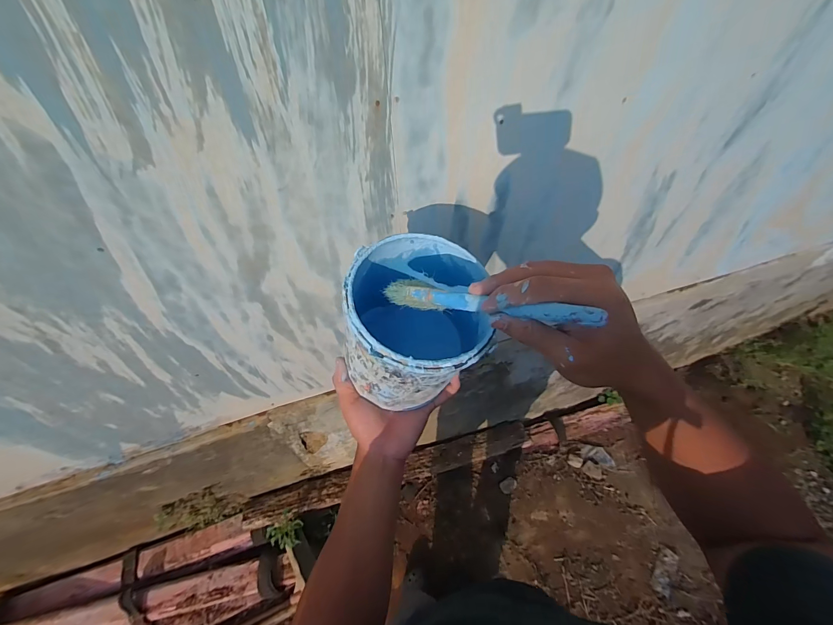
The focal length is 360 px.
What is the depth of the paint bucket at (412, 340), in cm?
40.5
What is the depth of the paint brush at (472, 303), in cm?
29.1
